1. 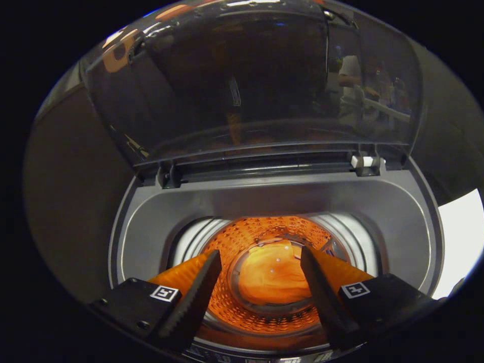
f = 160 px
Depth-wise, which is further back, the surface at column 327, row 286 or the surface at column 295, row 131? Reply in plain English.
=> Looks like the surface at column 295, row 131.
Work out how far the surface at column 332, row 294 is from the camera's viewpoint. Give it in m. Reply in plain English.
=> 0.060 m from the camera.
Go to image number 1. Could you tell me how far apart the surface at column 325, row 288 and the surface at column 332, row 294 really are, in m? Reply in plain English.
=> roughly 0.009 m
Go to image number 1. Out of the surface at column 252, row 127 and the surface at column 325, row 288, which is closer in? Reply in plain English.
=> The surface at column 325, row 288, I think.
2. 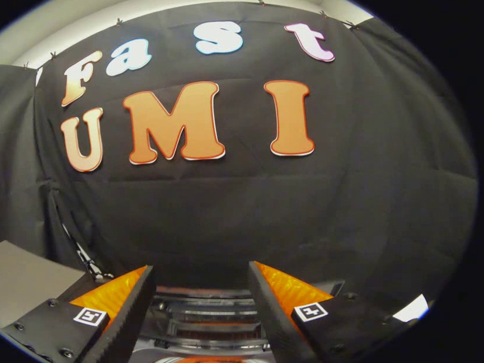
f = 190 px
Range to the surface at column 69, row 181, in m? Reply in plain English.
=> Close to 0.692 m.
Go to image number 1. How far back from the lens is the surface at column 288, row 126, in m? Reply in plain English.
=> 0.195 m, roughly.
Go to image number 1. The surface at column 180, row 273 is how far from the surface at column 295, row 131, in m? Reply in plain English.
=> roughly 0.222 m
